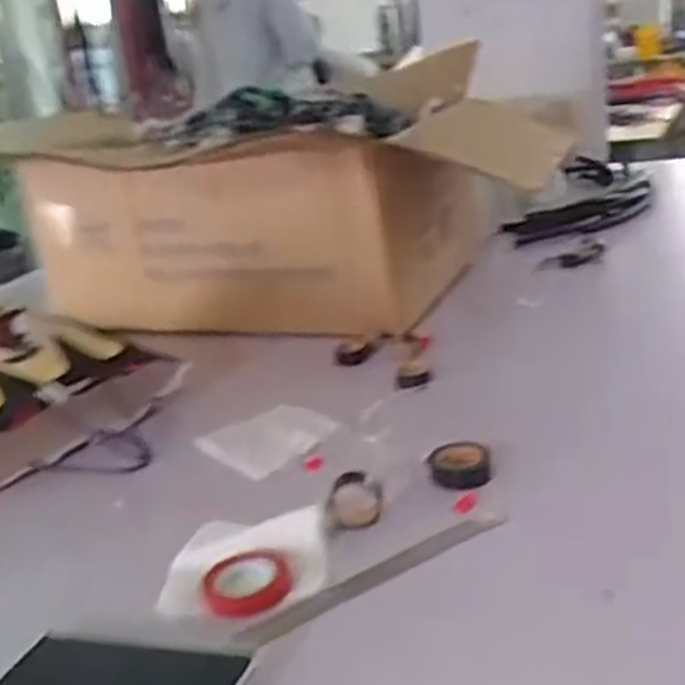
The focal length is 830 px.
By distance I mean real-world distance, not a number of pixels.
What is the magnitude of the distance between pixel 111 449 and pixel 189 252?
0.412 meters

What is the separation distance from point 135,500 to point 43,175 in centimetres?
58.1

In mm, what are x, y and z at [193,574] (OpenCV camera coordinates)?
(-103, 161, 578)

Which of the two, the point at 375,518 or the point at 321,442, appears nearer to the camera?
the point at 375,518

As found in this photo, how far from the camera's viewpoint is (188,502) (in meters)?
0.692

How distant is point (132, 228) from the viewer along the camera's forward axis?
112.8cm

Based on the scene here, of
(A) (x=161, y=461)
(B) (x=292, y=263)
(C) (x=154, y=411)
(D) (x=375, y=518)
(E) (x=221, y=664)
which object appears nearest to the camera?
(E) (x=221, y=664)

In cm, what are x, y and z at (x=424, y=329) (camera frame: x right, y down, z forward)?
(9.5, -1.4, 96.3)

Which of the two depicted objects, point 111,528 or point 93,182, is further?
point 93,182

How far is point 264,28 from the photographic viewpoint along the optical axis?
277.8 cm

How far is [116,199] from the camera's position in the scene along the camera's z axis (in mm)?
1095

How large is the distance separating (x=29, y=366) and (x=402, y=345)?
1.263 ft

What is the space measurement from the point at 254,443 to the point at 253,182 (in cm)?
40.9

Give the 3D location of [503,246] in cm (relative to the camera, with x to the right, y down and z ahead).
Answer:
(25.7, -15.3, 132.5)

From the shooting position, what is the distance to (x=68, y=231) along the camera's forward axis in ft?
3.942

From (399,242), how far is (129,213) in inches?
13.96

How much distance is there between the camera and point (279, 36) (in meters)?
2.797

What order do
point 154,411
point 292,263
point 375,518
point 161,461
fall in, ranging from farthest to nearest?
1. point 292,263
2. point 154,411
3. point 161,461
4. point 375,518

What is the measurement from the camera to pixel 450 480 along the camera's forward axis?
661 mm

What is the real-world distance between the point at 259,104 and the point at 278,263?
21.3 cm

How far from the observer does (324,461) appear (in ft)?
2.394

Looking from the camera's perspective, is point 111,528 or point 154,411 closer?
point 111,528

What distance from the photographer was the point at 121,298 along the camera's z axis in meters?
1.288
